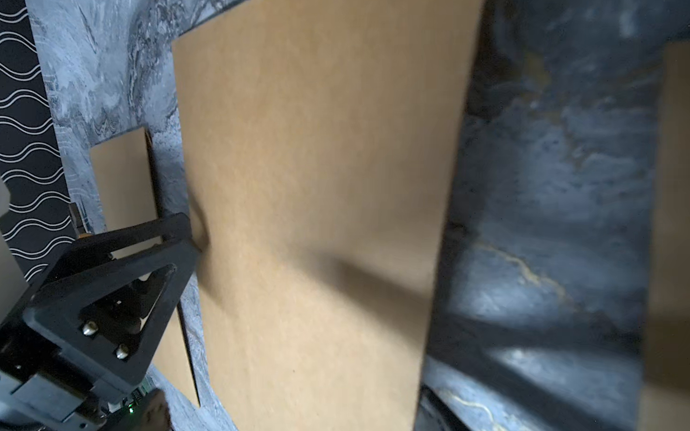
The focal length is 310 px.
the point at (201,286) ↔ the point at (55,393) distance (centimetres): 10
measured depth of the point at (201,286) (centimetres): 21
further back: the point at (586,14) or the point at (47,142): point at (47,142)
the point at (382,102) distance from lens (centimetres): 10
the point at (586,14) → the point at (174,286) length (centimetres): 19
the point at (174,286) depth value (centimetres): 17
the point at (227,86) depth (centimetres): 15
